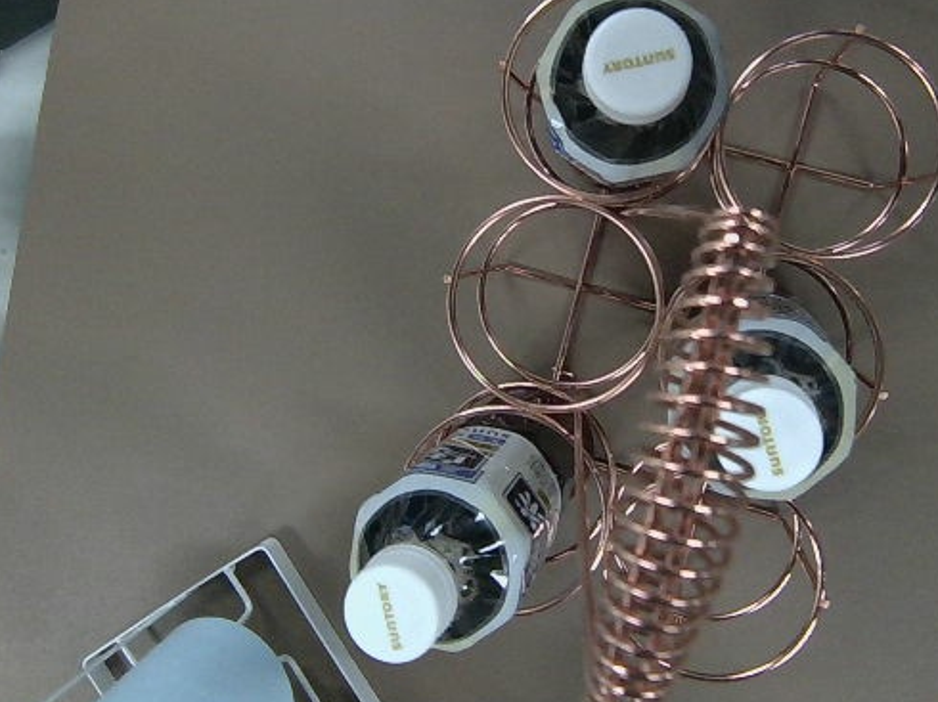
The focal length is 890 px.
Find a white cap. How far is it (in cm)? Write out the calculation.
Pixel: (402, 597)
Opposite edges: (362, 649), (439, 556)
Size in the image = √((439 - 362)² + (649 - 556)²) = 121 px
Actual size ≈ 3.9 cm
Distance from the camera = focal length · actual size / size in the image = 890 · 3.9 / 121 = 28.7 cm
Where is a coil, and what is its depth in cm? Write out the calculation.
Pixel: (670, 536)
Opposite edges: (642, 457), (741, 485)
Size in the image = √((741 - 642)² + (485 - 457)²) = 103 px
Actual size ≈ 3.5 cm
Distance from the camera = focal length · actual size / size in the image = 890 · 3.5 / 103 = 30.2 cm
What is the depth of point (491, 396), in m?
0.47
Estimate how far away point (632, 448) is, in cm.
46.7
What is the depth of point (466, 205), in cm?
47.5
